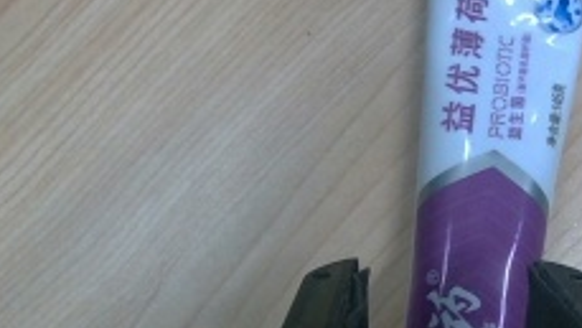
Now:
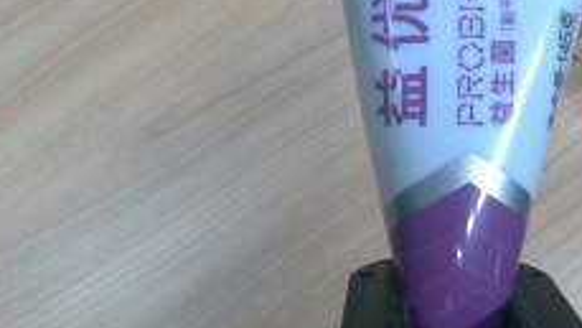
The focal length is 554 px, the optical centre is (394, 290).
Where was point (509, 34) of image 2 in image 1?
moved
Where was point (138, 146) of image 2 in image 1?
out of view
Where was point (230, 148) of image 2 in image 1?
[75, 25]
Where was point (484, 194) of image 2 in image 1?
moved
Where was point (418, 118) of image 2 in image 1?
moved
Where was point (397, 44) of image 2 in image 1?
moved
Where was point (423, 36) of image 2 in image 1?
moved
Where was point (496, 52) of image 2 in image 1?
moved
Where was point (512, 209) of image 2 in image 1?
moved
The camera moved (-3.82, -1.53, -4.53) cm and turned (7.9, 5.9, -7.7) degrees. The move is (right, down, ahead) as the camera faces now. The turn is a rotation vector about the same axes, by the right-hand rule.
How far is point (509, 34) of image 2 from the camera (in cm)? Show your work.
Match in image 1: it moved, so can't triangulate
Depth by eye ≈ 7.2 cm
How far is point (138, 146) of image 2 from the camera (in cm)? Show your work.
Match in image 1: out of view, so can't triangulate
Depth by eye ≈ 20.2 cm
